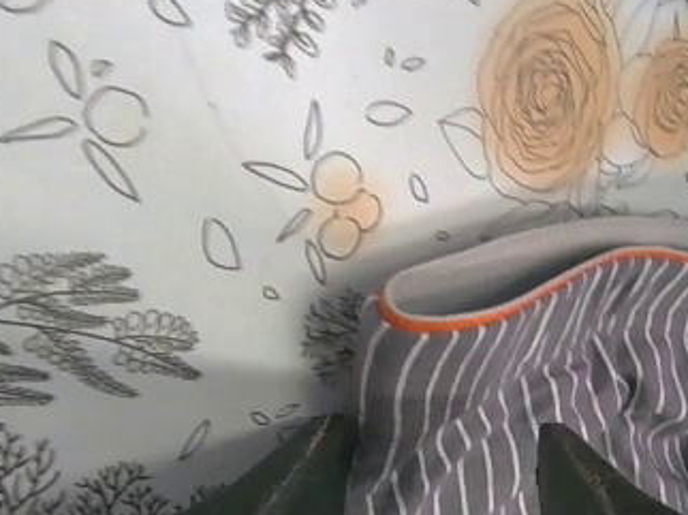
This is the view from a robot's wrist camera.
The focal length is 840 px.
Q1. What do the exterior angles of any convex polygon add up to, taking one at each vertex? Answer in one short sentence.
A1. They always add up to 360 degrees.

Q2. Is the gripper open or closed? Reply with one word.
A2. Open

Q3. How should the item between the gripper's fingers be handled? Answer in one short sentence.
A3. Pinch a fold of the soft fabric gently and lift it slowly so it doesn't snag or slip.

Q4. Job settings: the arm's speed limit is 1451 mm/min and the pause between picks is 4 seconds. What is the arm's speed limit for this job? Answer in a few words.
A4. 1451 mm/min

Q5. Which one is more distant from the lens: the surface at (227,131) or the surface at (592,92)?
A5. surface at (592,92)

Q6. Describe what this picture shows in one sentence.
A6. A grey garment with white stripes and an orange-trimmed waistband lies on a white surface printed with line-drawn flowers and leaves, with dark gripper fingers at the bottom edge.

